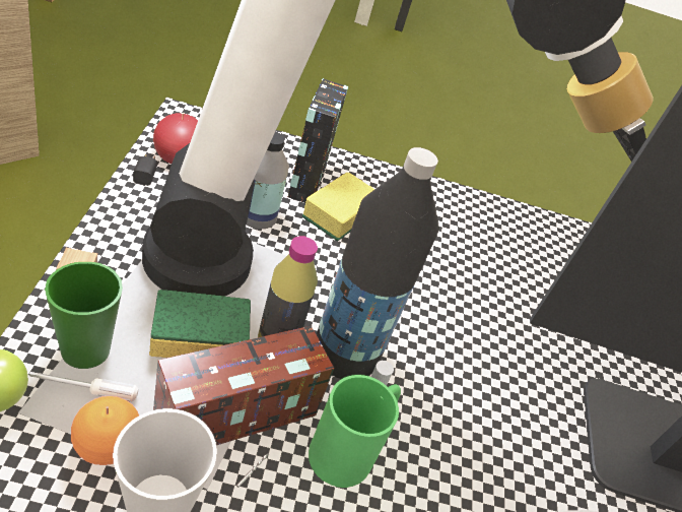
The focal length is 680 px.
What's the camera depth reading for the cap seen at (383, 372)?
Roughly 82.8 centimetres.
Camera distance of the bottle seen at (290, 289)?
Roughly 76.3 centimetres.
what is distance of the box seen at (248, 383) to the camera
Roughly 68.8 centimetres.
Camera distance of the sponge seen at (336, 205)?
Roughly 101.5 centimetres.
What distance separates the point at (108, 365) from the camera?
Roughly 77.4 centimetres.
